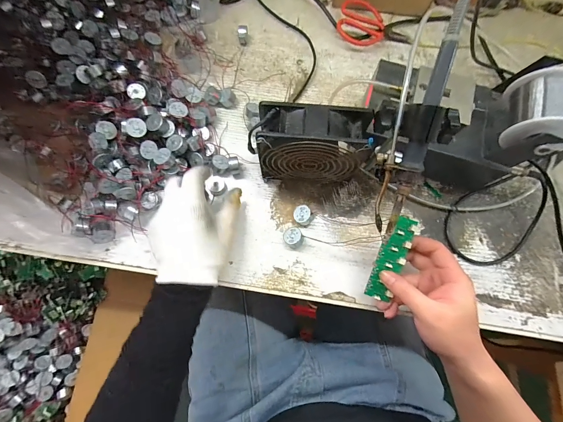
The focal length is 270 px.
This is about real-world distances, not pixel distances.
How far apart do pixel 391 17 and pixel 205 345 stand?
0.607 metres

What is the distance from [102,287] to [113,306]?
45mm

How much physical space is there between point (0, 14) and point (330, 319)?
684 mm

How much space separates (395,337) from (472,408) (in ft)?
0.469

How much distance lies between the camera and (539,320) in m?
0.333

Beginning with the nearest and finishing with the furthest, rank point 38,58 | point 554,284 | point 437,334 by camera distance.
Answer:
1. point 437,334
2. point 554,284
3. point 38,58

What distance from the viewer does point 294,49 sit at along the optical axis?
441 millimetres

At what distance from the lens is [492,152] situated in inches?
12.53

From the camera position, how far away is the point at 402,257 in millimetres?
307

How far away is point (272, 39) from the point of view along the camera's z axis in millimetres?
447

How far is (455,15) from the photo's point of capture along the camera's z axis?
21.6 centimetres

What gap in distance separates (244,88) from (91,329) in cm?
49.8

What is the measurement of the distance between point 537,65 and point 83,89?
0.566 meters

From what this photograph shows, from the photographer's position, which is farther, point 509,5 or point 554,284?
point 509,5

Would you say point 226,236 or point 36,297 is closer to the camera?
point 226,236

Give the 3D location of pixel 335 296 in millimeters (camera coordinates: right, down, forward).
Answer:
(68, 107, 341)

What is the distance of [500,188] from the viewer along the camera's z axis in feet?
1.256

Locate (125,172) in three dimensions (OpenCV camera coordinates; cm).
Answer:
(-20.4, -5.0, 35.5)

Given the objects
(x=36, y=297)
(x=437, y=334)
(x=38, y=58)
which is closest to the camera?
(x=437, y=334)

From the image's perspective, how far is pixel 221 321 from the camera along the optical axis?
0.409 metres

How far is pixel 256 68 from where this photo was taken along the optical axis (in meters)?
0.432

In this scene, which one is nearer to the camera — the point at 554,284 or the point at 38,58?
the point at 554,284

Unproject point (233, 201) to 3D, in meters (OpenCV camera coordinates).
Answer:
(-0.060, -0.012, 0.335)
